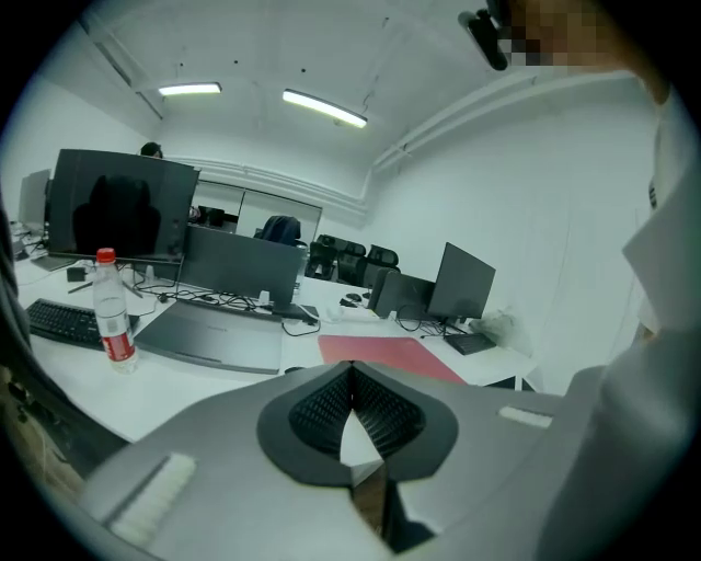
What's the range from the camera to the spot at 232,342? Measure in feet.
Answer:
The depth is 1.1 feet.
Tell me the distance between the camera and the spot at 353,209. Measure in feet.
Answer:
It's 11.4 feet away.
How far is the spot at 232,342 away from the spot at 492,365? Measure in feet.
Answer:
It's about 3.2 feet.
Does the spot at 492,365 or the spot at 353,155 sit farther from the camera?
Answer:
Probably the spot at 353,155.
Need to know if the spot at 291,194 is further from the camera than the spot at 441,302.
Answer:
yep
Please compute the straight-line distance between the spot at 353,155 and the spot at 441,302. Measure in feet.
Answer:
About 11.7 feet apart.
